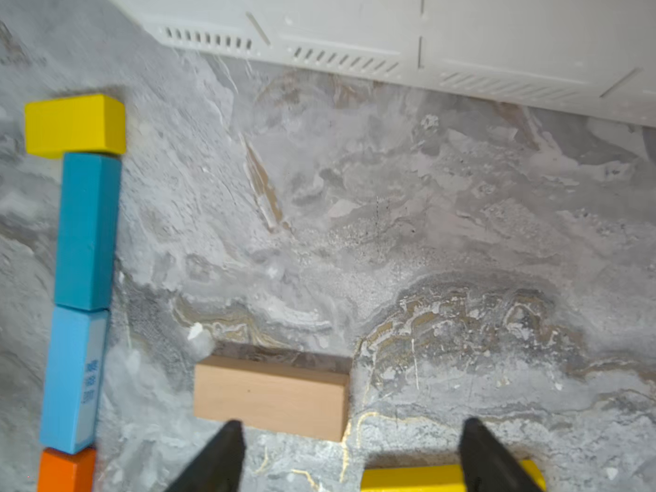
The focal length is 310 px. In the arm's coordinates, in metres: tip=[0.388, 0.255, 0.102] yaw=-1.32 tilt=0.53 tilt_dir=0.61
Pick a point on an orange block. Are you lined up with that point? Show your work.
Orange block: at (64, 472)
Spot straight below the gripper: (387, 359)
Offset right in the image ≈ -0.209 m
Offset up in the image ≈ -0.079 m
Image right, in the arm's axes = (cos(yaw), sin(yaw)) = (cos(-1.32), sin(-1.32)) = (0.248, -0.969)
Image up, in the arm's axes = (-sin(yaw), cos(yaw)) = (0.969, 0.248)
Move = offset right × image right + offset up × image up = -0.209 × (0.248, -0.969) + (-0.079) × (0.969, 0.248) = (-0.128, 0.183) m
Target = tip + move = (0.388, 0.255) + (-0.128, 0.183) = (0.260, 0.438) m
Distance to move = √((-0.128)² + 0.183²) = 0.223 m
Lined up (within 0.02 m)? 0.223 ≥ 0.02, so no
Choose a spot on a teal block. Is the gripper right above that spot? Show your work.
Teal block: at (89, 193)
Spot straight below the gripper: (387, 359)
Offset right in the image ≈ -0.185 m
Offset up in the image ≈ 0.090 m
Image right, in the arm's axes = (cos(yaw), sin(yaw)) = (cos(-1.32), sin(-1.32)) = (0.248, -0.969)
Image up, in the arm's axes = (-sin(yaw), cos(yaw)) = (0.969, 0.248)
Move = offset right × image right + offset up × image up = -0.185 × (0.248, -0.969) + 0.090 × (0.969, 0.248) = (0.041, 0.202) m
Target = tip + move = (0.388, 0.255) + (0.041, 0.202) = (0.429, 0.457) m
Distance to move = √(0.041² + 0.202²) = 0.206 m
Lined up (within 0.02 m)? 0.206 ≥ 0.02, so no
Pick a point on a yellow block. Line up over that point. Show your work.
Yellow block: at (80, 123)
Spot straight below the gripper: (387, 359)
Offset right in the image ≈ -0.189 m
Offset up in the image ≈ 0.131 m
Image right, in the arm's axes = (cos(yaw), sin(yaw)) = (cos(-1.32), sin(-1.32)) = (0.248, -0.969)
Image up, in the arm's axes = (-sin(yaw), cos(yaw)) = (0.969, 0.248)
Move = offset right × image right + offset up × image up = -0.189 × (0.248, -0.969) + 0.131 × (0.969, 0.248) = (0.080, 0.216) m
Target = tip + move = (0.388, 0.255) + (0.080, 0.216) = (0.468, 0.471) m
Distance to move = √(0.080² + 0.216²) = 0.230 m
Lined up to begin with (within 0.02 m)? 0.230 ≥ 0.02, so no
